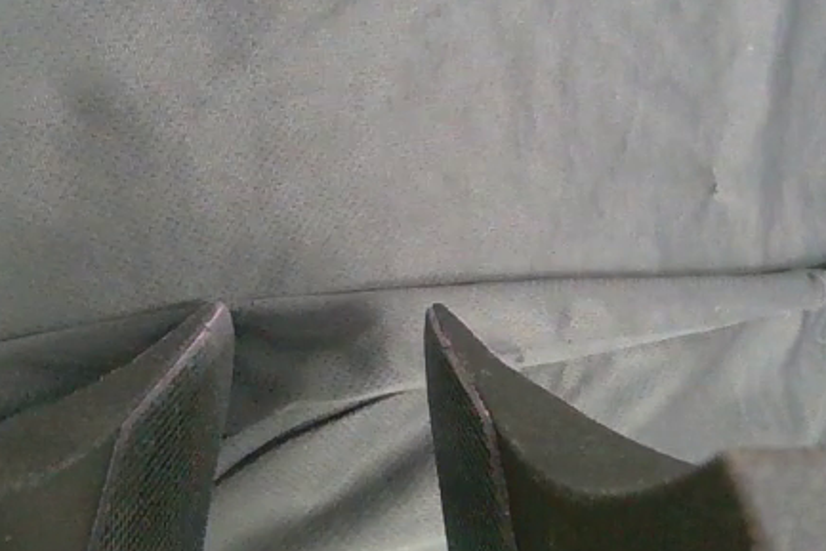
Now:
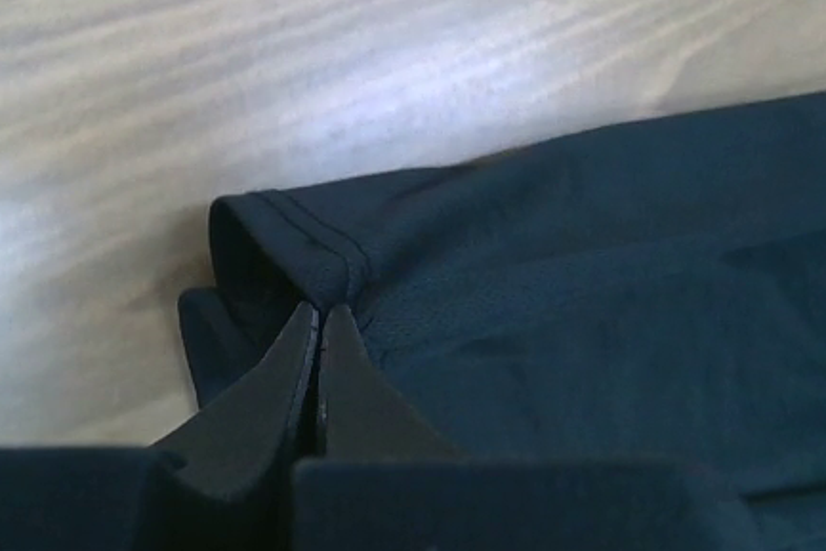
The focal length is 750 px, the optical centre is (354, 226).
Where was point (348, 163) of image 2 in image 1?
out of view
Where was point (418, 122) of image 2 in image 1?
out of view
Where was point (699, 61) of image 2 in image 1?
out of view
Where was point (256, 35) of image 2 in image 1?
out of view
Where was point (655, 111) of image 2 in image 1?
out of view
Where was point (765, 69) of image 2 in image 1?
out of view
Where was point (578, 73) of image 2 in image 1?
out of view
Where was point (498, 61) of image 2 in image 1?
out of view
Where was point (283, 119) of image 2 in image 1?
out of view
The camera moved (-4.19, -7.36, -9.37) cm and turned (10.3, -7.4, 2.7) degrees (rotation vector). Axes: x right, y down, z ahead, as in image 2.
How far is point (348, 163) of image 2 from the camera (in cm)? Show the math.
Same point in image 1: out of view, so can't triangulate
Depth ≈ 22.5 cm
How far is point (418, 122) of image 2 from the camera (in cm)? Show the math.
Same point in image 1: out of view, so can't triangulate
Depth ≈ 23.2 cm
